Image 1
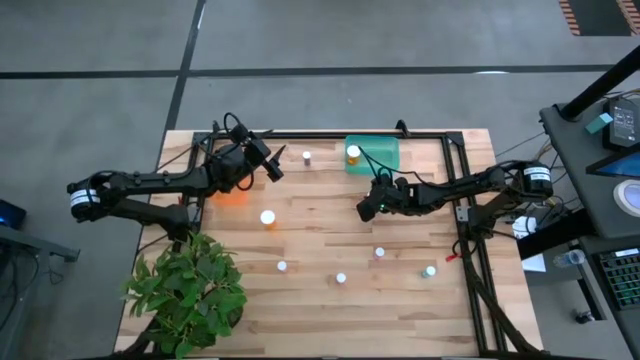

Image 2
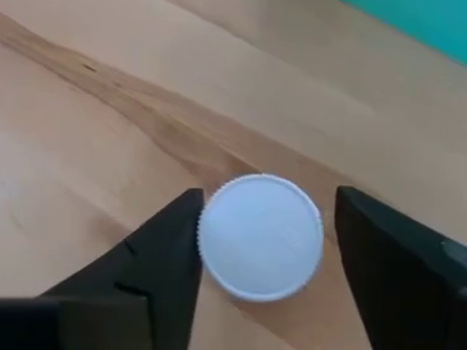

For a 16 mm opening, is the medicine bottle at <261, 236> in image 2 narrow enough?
no
